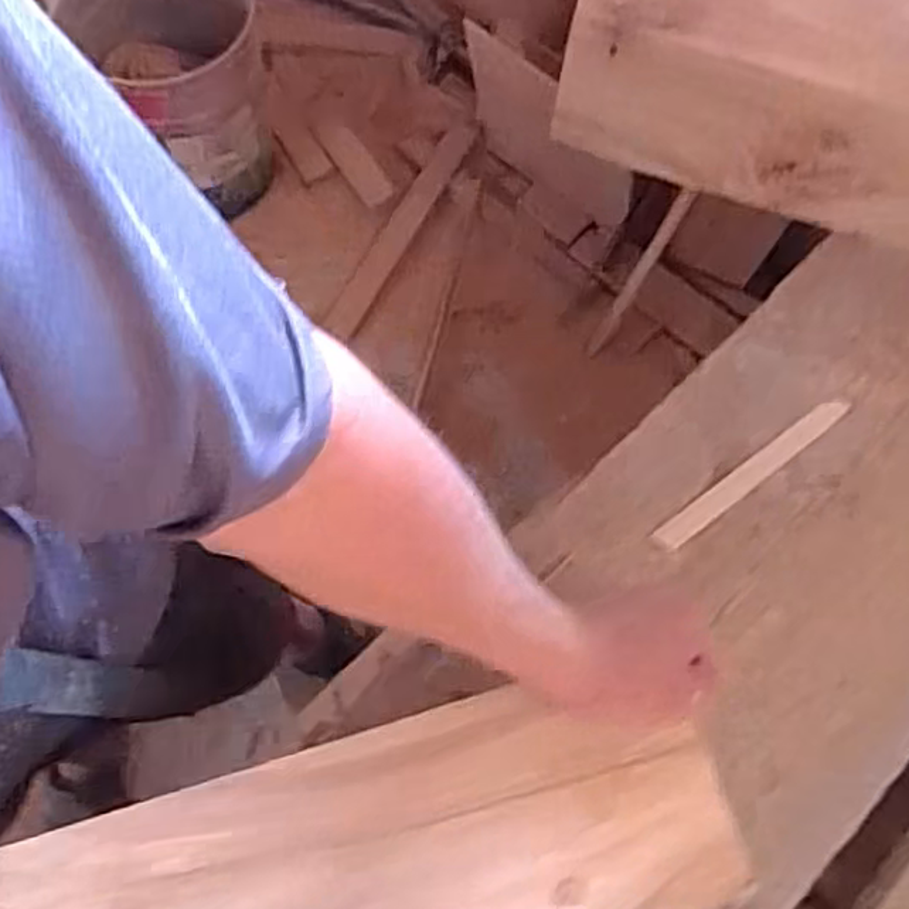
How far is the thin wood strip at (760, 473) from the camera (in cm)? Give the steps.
Edges: (658, 546), (846, 402)
Actual size ≈ 19.6 cm
Size in pixels = sqrt((846 - 658)^2 + (546 - 402)^2) = 237 px
Focal length ≈ 880 px
Distance = focal length * actual size / size in pixels = 880 * 19.6 / 237 = 72.8 cm
